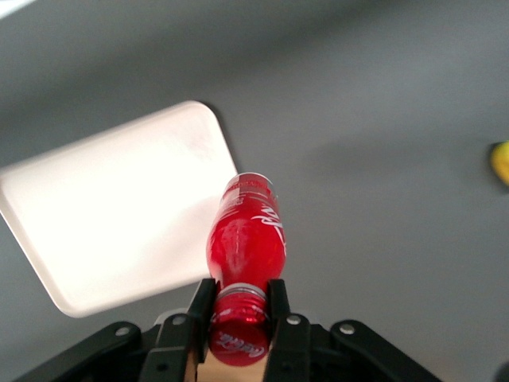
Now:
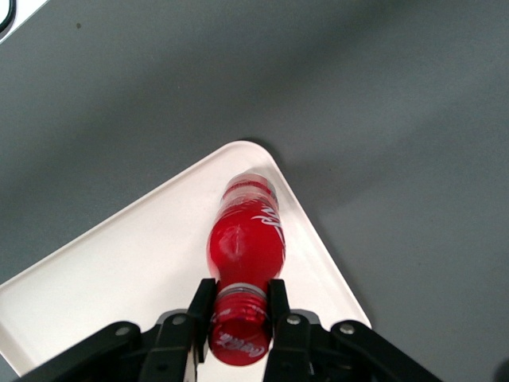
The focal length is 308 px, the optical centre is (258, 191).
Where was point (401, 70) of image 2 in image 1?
[309, 78]
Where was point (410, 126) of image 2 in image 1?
[309, 116]
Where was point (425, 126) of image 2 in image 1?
[318, 118]
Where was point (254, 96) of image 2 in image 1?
[211, 74]
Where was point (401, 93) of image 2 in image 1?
[306, 93]
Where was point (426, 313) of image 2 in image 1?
[300, 242]
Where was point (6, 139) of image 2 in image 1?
[34, 66]
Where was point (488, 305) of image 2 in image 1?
[339, 244]
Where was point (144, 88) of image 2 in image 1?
[138, 52]
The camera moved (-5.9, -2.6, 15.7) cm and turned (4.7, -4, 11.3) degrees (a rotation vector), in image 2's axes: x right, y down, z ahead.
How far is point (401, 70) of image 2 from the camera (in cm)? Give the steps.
Match in image 1: (309, 78)
Lens distortion: small
Without the rotation = (309, 78) rotated by (-4.7, 4, -11.3) degrees = (309, 95)
Parallax in x = 309 - 401 = -92 px
Pixels from centre = 309 - 258 = 51 px
Depth = (focal length * move right - pixels from centre * move ahead) / parallax = (308 * (-5.9) - 51 * 15.7) / (-92) = (-1817.2 - 800.7) / (-92) = -2617.9 / (-92) = 28.5 cm
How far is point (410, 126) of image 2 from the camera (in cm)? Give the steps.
Match in image 1: (309, 116)
Lens distortion: small
Without the rotation = (309, 116) rotated by (-4.7, 4, -11.3) degrees = (317, 131)
Parallax in x = 317 - 410 = -93 px
Pixels from centre = 317 - 258 = 59 px
Depth = (focal length * move right - pixels from centre * move ahead) / parallax = (308 * (-5.9) - 59 * 15.7) / (-93) = (-1817.2 - 926.3) / (-93) = -2743.5 / (-93) = 29.5 cm
